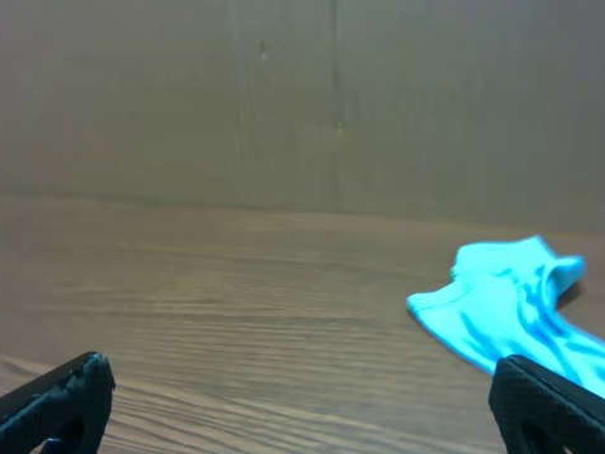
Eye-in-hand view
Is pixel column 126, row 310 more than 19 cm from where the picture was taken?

yes

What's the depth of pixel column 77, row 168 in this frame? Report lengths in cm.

73.1

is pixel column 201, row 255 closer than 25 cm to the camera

no

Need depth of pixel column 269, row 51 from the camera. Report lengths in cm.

56.3

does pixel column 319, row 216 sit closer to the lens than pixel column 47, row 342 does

no

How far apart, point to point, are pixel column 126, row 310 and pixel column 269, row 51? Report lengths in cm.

38.4

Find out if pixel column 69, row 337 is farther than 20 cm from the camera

yes

